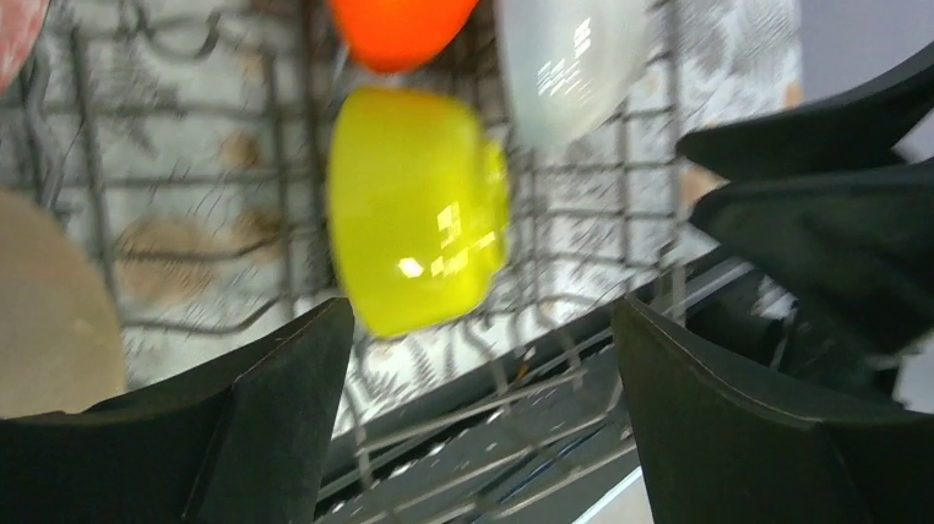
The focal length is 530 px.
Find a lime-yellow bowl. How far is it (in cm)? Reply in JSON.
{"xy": [416, 165], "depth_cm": 18.9}
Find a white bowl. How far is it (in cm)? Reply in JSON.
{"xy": [571, 3], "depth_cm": 22.2}
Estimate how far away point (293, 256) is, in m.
0.26
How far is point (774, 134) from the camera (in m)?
0.23
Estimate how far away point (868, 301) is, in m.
0.17
